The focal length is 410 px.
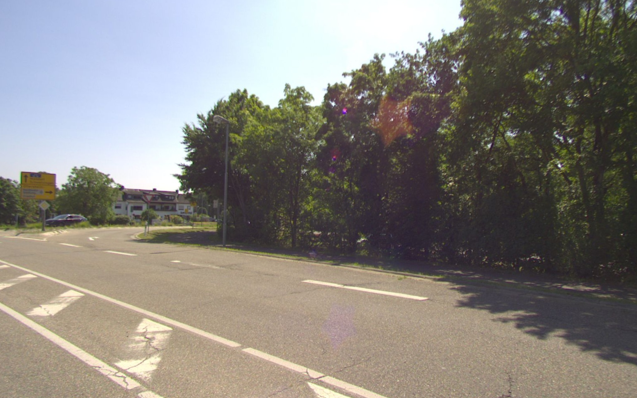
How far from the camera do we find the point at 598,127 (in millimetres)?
12061

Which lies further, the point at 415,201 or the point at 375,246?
the point at 375,246

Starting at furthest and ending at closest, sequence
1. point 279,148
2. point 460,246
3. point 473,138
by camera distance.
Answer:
point 279,148
point 460,246
point 473,138

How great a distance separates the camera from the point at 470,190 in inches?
624

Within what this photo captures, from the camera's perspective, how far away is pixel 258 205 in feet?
92.6

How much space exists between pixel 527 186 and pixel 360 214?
27.8ft

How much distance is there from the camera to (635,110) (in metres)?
10.4

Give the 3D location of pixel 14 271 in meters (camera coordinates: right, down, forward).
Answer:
(-8.07, 1.88, 10.99)

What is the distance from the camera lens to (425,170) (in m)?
17.5

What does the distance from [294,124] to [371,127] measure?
5987 millimetres

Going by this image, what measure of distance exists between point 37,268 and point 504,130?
1481cm

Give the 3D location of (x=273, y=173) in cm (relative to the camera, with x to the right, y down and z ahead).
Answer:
(-273, -151, 2516)

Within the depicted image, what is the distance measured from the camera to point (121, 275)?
9940mm

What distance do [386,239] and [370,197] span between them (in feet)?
7.15

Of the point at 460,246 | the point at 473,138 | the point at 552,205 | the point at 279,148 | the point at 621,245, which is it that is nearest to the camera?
the point at 621,245

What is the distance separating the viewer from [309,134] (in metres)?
24.6

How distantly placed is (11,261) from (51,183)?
70.1 feet

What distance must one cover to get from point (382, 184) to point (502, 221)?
5.91 metres

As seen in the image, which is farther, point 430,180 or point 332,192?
point 332,192

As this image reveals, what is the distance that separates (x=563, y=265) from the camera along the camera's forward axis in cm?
1241

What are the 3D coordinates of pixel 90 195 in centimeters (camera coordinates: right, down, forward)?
(-4248, -70, 7723)

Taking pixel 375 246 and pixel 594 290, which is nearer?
pixel 594 290

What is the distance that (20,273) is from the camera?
10559 mm
